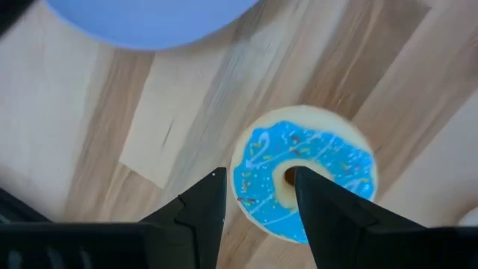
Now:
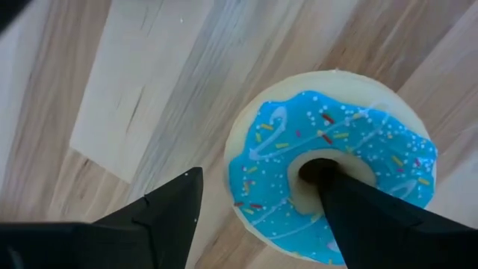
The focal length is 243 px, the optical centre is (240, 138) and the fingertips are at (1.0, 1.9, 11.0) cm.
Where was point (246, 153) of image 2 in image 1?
[243, 163]
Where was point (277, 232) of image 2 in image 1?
[267, 219]
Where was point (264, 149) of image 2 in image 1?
[256, 160]
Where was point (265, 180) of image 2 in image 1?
[257, 182]
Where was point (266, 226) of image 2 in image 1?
[259, 215]
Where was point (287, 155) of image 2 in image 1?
[271, 163]
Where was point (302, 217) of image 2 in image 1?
[286, 209]
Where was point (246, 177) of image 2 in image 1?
[244, 179]
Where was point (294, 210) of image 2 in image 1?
[278, 203]
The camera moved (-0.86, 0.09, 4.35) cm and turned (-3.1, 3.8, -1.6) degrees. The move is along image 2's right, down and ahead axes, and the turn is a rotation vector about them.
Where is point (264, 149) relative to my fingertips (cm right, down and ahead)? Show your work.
Same point in image 1: (256, 160)
Lens distortion: small
With the camera's turn undone = (256, 160) rotated by (3.1, -3.8, 1.6) degrees = (239, 147)
Disparity in x = 239 - 264 = -25 px
Pixels from centre = 239 - 240 = -1 px
Depth = (focal length * move right - pixels from centre * move ahead) / disparity = (243 * (-0.86) - (-1) * 4.35) / (-25) = (-208.98 - (-4.35)) / (-25) = -204.63 / (-25) = 8.2 cm
Right of the camera = (x - centre x) * depth / focal length = (264 - 240) * 8.2 / 243 = 0.8 cm
Down from the camera = (y - centre y) * depth / focal length = (149 - 138) * 8.2 / 243 = 0.4 cm
Offset = (right, down, depth) - fingertips = (0.8, 0.4, 8.2) - (1.0, 1.9, 11.0) = (-0.2, -1.5, -2.8) cm
Is that point where the fingertips would close? no
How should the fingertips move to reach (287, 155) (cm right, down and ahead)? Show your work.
Same point in image 1: (271, 163)
Lens distortion: small
With the camera's turn undone = (271, 163) rotated by (3.1, -3.8, 1.6) degrees = (254, 150)
Disparity in x = 254 - 287 = -33 px
Pixels from centre = 254 - 240 = 14 px
Depth = (focal length * move right - pixels from centre * move ahead) / disparity = (243 * (-0.86) - 14 * 4.35) / (-33) = (-208.98 - 60.9) / (-33) = -269.88 / (-33) = 8.2 cm
Right of the camera = (x - centre x) * depth / focal length = (287 - 240) * 8.2 / 243 = 1.6 cm
Down from the camera = (y - centre y) * depth / focal length = (155 - 138) * 8.2 / 243 = 0.6 cm
Offset = (right, down, depth) - fingertips = (1.6, 0.6, 8.2) - (1.0, 1.9, 11.0) = (0.6, -1.3, -2.8) cm
Is that point where the fingertips would close? no
